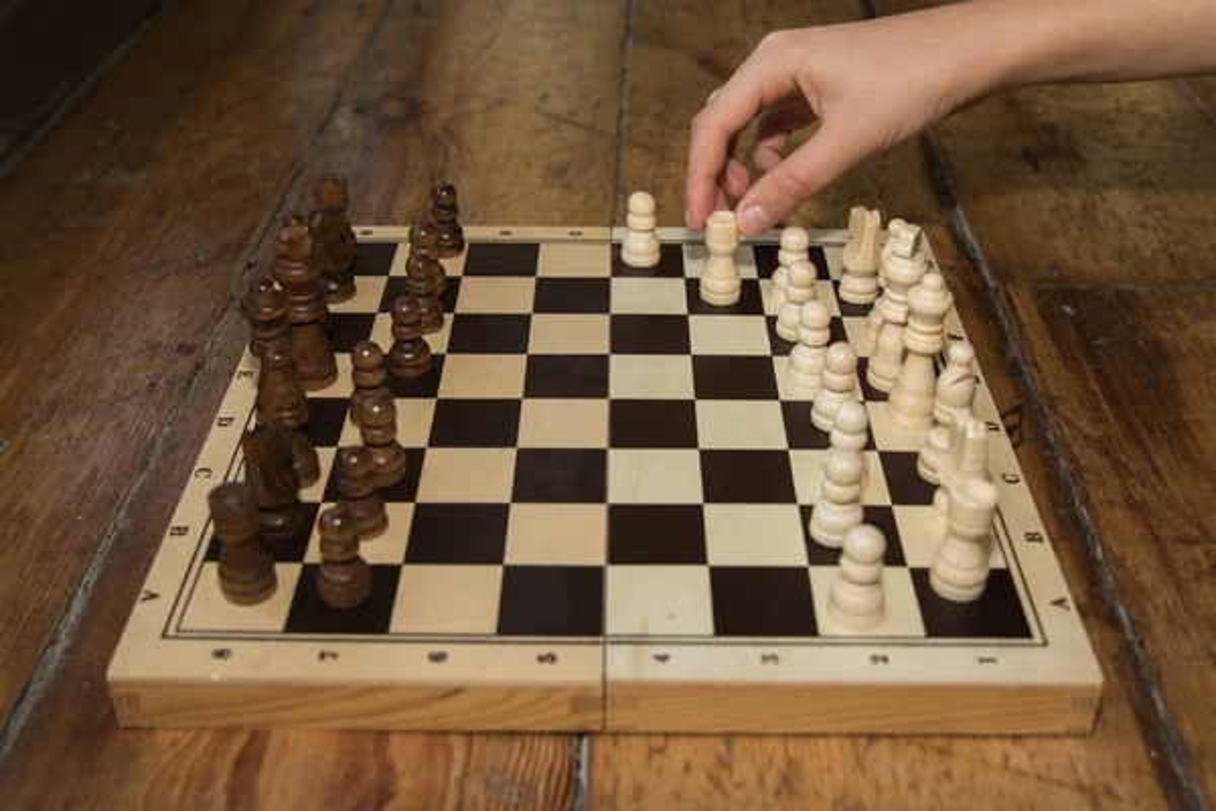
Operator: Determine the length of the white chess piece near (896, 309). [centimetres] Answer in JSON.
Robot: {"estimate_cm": 6.3}
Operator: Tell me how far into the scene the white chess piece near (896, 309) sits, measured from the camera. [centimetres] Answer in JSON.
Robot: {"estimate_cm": 74.2}
